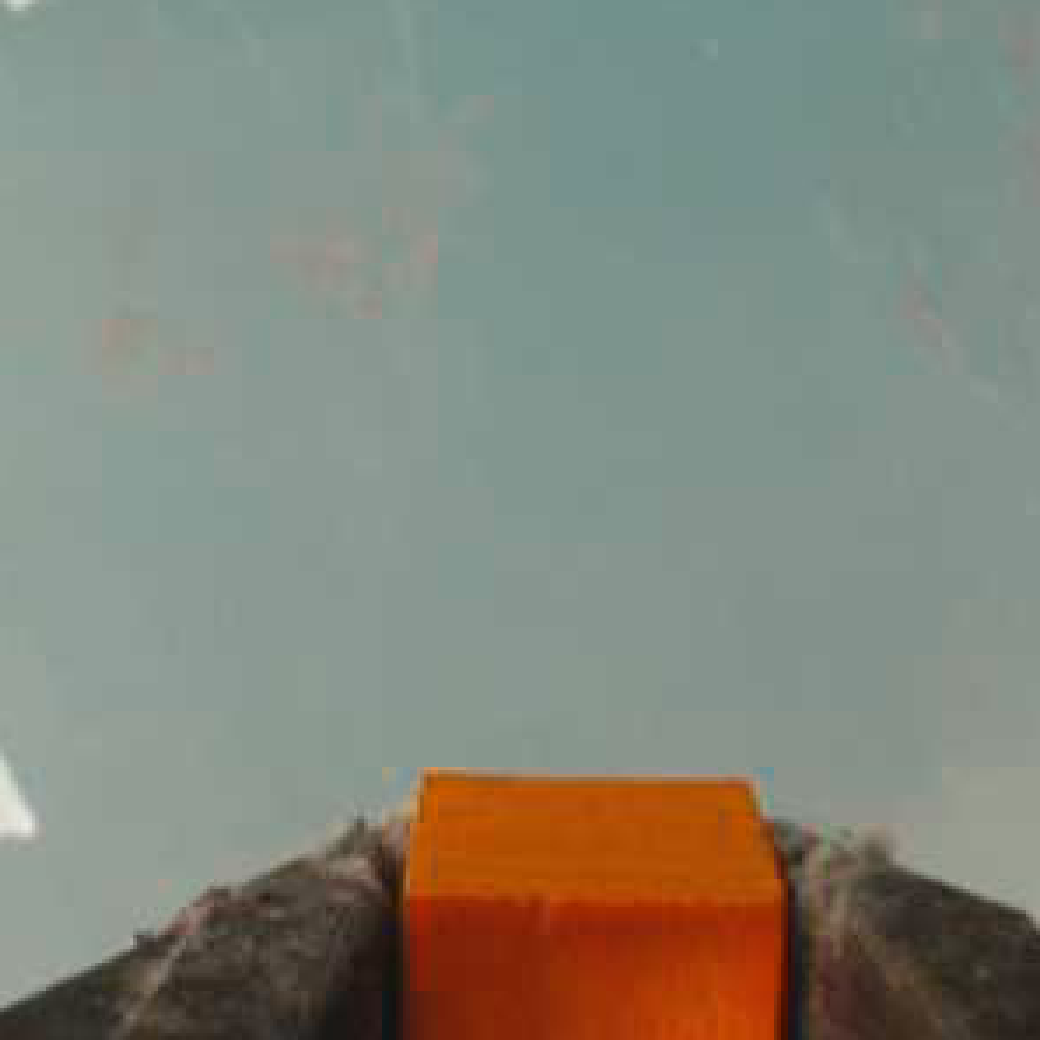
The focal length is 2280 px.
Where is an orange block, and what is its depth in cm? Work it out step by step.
Position in the image: (586, 1010)
Edges: (405, 1006), (786, 1013)
Apparent size = sqrt((786 - 405)**2 + (1013 - 1006)**2) = 381 px
Real size ~ 2.1 cm
Distance from the camera = focal length * real size / apparent size = 2280 * 2.1 / 381 = 12.6 cm
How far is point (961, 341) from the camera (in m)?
0.261
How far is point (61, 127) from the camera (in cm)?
25.4
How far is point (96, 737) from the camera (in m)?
0.277
